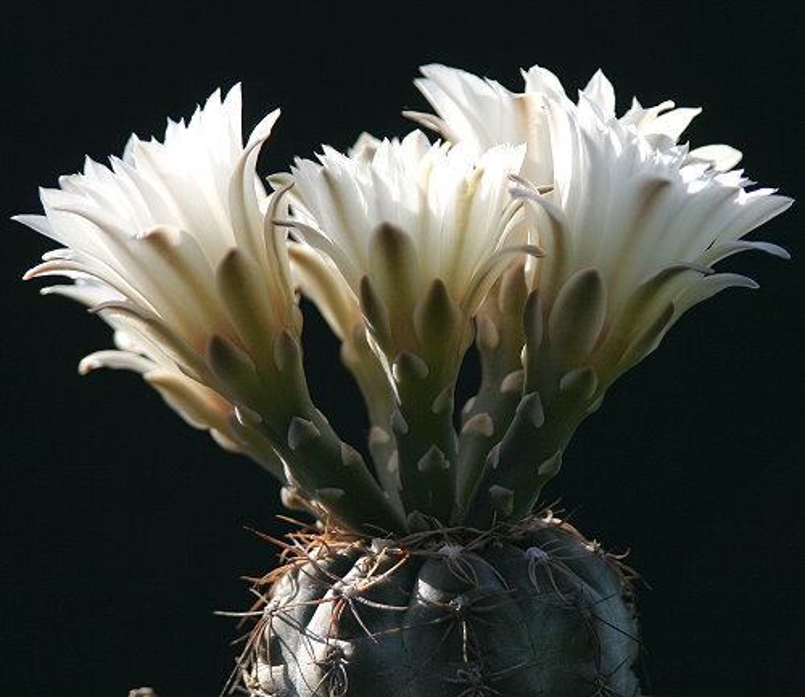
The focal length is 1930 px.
Prompt: would the white flower at [179, 264] be more than 1 in across
Response: Yes

Prompt: Tell me the distance between the camera and the cactus body at [446, 618]. In inches, please. A rough figure will do. Digits only.
Response: 11

Prompt: Need the cactus body at [446, 618]'s length. In inches, please. A rough figure will do. Digits only.
Response: 2

